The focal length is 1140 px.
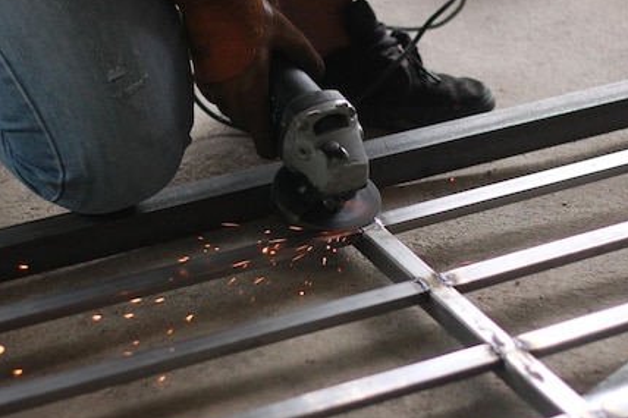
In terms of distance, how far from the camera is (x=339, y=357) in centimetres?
122

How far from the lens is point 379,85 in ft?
5.32

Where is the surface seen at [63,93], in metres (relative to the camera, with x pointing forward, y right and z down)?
(1.25, -0.27, -0.13)

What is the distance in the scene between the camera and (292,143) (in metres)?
1.26

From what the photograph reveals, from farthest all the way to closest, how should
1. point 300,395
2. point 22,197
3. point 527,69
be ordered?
1. point 527,69
2. point 22,197
3. point 300,395

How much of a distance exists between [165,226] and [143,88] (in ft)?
0.66

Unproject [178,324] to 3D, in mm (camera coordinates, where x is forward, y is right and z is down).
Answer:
(1283, -153, 130)

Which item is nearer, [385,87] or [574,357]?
[574,357]

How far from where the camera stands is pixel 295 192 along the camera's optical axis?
1.34 metres

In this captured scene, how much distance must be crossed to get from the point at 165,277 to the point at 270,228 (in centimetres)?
22

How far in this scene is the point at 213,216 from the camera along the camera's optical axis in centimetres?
144

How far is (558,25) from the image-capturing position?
2007 millimetres

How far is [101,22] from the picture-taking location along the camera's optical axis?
1254mm

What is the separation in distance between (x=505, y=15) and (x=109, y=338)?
109 centimetres

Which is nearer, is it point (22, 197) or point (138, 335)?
point (138, 335)

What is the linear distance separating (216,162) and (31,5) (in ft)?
1.48

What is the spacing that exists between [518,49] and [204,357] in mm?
993

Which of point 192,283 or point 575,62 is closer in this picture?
point 192,283

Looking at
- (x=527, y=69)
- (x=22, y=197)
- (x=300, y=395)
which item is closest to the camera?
(x=300, y=395)

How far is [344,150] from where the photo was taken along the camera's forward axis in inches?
48.5

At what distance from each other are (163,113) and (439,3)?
37.4 inches

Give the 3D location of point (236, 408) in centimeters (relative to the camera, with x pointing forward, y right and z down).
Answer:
(115, -8, 20)

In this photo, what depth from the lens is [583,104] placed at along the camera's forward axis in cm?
155
